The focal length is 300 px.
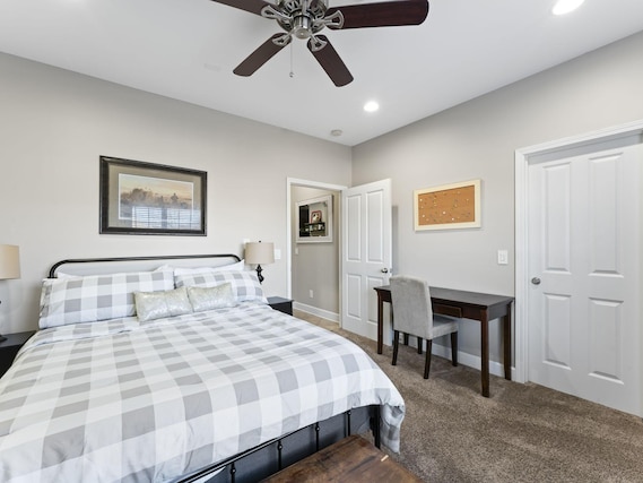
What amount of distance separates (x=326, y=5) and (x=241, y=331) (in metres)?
1.92

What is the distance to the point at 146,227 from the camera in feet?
9.56

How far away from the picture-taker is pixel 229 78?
2.72 m

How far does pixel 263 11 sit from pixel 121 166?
6.80 feet

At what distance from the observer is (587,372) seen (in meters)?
2.39

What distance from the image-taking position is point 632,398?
2172mm

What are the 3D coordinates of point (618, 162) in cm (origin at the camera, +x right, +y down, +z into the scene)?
(226, -60, 224)

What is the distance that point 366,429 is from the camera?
66.4 inches

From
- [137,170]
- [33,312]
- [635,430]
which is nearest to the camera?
[635,430]

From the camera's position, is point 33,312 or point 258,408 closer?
point 258,408

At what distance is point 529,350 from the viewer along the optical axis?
2.70 meters

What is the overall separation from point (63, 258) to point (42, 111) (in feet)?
4.00

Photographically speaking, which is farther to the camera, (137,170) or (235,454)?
(137,170)

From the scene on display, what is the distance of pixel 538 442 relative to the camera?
74.3 inches

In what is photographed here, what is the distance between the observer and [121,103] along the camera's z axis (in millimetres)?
2821

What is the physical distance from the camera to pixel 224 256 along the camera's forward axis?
11.0 feet

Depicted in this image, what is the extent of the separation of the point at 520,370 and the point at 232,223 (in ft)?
10.6

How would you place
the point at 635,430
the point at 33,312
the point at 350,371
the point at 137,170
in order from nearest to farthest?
1. the point at 350,371
2. the point at 635,430
3. the point at 33,312
4. the point at 137,170

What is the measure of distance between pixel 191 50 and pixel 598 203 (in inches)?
133

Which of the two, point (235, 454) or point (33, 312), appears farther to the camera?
point (33, 312)

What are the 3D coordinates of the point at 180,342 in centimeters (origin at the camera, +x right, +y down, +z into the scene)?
(-83, 59, 176)

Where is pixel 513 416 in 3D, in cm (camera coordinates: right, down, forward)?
(141, 128, 217)

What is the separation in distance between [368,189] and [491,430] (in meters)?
2.78
